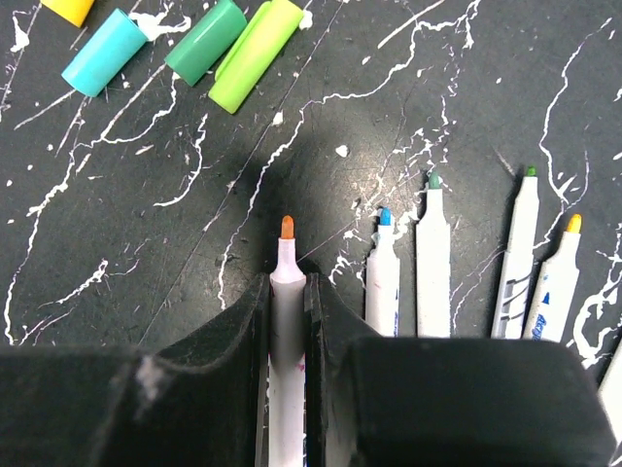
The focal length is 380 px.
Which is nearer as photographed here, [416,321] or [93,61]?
[93,61]

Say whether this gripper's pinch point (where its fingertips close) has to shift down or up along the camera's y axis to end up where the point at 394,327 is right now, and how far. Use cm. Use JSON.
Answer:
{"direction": "down", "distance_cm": 1.9}

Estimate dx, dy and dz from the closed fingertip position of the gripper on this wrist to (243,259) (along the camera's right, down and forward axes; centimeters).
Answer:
(-1.9, -0.8, 0.2)

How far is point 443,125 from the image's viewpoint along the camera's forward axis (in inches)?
5.64

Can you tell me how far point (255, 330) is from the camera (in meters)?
0.090

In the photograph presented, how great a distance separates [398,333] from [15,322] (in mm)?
157

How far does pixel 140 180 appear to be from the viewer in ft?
0.477

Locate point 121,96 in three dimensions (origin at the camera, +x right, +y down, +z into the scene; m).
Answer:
(-0.070, -0.052, 0.140)

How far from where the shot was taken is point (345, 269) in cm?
15.3

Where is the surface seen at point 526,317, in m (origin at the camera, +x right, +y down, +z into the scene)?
(0.088, 0.033, 0.156)

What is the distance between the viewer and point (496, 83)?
0.463 feet

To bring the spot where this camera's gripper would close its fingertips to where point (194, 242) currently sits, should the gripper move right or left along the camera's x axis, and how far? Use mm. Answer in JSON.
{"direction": "left", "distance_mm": 38}

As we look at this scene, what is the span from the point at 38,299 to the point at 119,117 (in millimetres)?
81

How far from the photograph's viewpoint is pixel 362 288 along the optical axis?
0.154m

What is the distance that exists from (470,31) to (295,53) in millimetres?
64

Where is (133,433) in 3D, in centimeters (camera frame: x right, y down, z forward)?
(-1.5, 1.6, 3.2)

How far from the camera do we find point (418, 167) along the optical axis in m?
0.146

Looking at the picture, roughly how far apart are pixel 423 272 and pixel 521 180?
52 millimetres

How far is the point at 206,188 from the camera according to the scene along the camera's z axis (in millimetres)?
146

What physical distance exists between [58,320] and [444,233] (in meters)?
0.158

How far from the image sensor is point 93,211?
0.483 ft

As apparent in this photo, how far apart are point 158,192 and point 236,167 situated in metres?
0.031

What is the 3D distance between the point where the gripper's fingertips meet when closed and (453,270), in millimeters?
65
